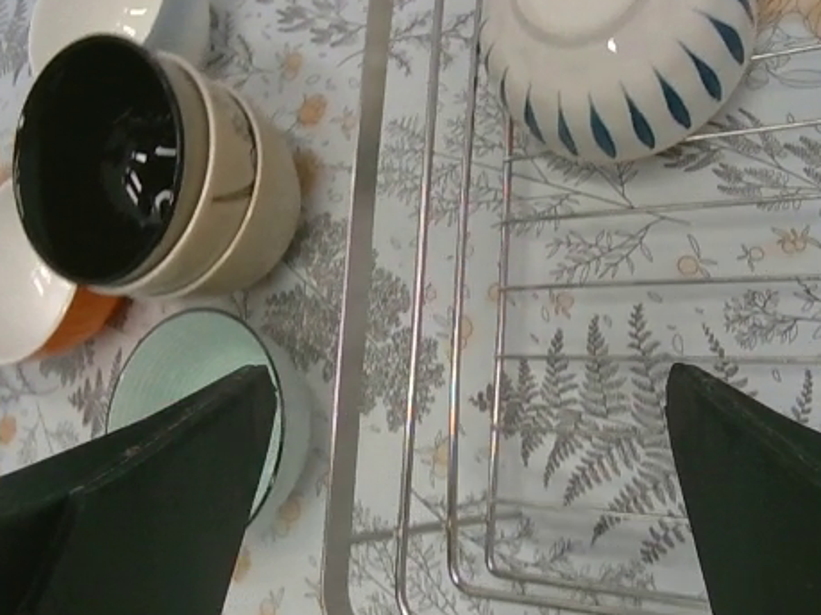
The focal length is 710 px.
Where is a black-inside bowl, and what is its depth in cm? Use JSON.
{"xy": [99, 151], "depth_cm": 34.7}
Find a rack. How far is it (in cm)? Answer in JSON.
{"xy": [535, 583], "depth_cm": 29.7}
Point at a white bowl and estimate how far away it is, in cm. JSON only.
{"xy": [619, 33], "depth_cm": 24.6}
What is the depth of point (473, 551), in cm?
31.5
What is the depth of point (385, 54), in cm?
25.3
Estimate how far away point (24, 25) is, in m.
0.554
